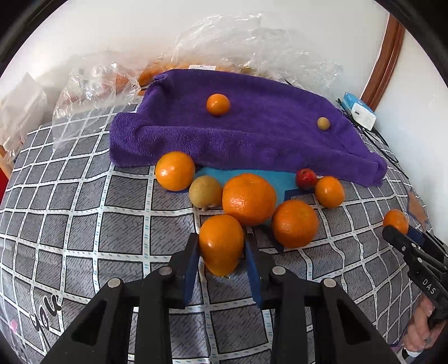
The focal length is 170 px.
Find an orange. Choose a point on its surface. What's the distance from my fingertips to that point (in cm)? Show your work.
Where the fingertips would meet: pixel (220, 239), depth: about 13.1 cm
Orange: pixel (221, 245), depth: about 10.1 cm
Ahead = object depth - fingertip depth = 10.1 - 13.1 = -3.0 cm
Right of the fingertips: about 0.0 cm
Down from the fingertips: about -0.4 cm
Distance = sqrt(ahead^2 + right^2 + down^2) = sqrt((-3.0)^2 + 0.0^2 + (-0.4)^2) = 3.0 cm
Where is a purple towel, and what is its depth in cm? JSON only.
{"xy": [252, 134], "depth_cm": 15.0}
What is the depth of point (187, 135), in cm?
14.2
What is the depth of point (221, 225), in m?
0.107
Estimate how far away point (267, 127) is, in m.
0.217
